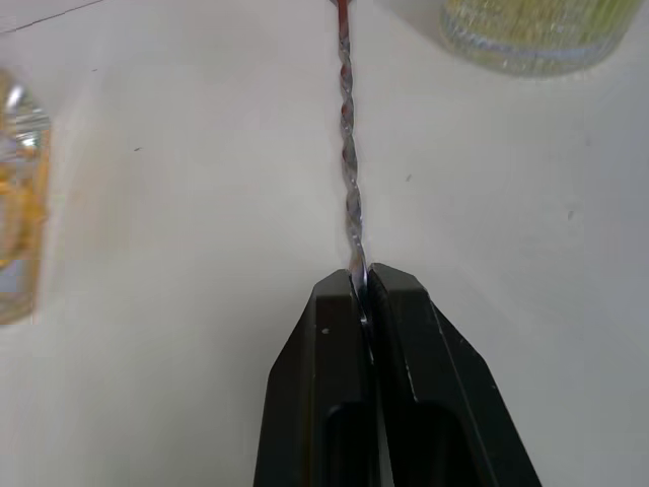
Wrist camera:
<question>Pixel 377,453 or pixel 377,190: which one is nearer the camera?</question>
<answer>Pixel 377,453 is closer.</answer>
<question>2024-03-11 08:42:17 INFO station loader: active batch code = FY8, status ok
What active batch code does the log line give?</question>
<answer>The batch code is FY8.</answer>
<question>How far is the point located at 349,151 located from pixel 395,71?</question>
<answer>46 millimeters</answer>
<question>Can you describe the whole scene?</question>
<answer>A black gripper holds a thin, twisted metal rod above a pale surface with a few small dark marks. A clear, ridged glass-like object with a yellow-green tint is partly visible at the top right. At the left edge there is a blurry, shiny object in amber and clear tones.</answer>
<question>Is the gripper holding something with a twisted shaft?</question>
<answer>Yes, it is.</answer>
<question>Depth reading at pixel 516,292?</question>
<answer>Close to 99 millimeters.</answer>
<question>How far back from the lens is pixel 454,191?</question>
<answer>I'd say 117 millimeters.</answer>
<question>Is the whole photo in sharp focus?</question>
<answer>No, it is somewhat soft, and the objects near the edges look blurry.</answer>
